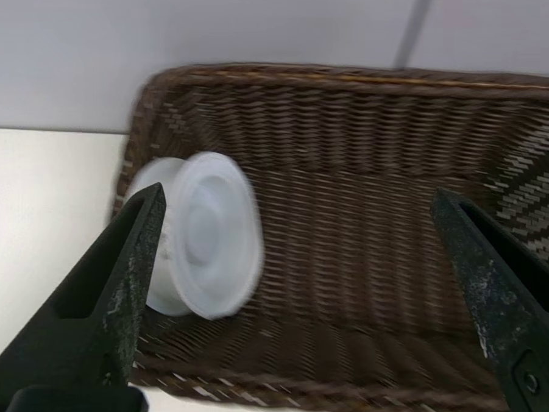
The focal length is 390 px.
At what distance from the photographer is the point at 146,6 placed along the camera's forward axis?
0.220 meters

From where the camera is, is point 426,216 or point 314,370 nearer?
point 314,370

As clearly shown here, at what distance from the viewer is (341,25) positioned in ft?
0.728

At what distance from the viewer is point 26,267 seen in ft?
1.099

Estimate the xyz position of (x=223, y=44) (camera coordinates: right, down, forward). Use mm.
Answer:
(-32, -100, 244)

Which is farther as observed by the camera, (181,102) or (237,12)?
(181,102)

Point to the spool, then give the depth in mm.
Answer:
[201, 251], 250 mm

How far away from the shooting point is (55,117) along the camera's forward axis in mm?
355

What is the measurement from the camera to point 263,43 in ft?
0.788

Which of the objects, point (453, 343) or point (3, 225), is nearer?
point (453, 343)

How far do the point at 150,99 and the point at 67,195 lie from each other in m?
0.160

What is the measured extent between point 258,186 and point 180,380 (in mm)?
171

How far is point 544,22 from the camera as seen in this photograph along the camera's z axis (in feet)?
0.674

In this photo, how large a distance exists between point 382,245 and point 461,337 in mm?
85

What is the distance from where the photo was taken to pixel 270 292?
0.300 metres

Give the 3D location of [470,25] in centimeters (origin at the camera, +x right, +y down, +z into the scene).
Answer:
(10.5, -9.7, 21.2)

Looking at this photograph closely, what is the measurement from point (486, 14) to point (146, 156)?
206 millimetres

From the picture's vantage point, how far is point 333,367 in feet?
0.721
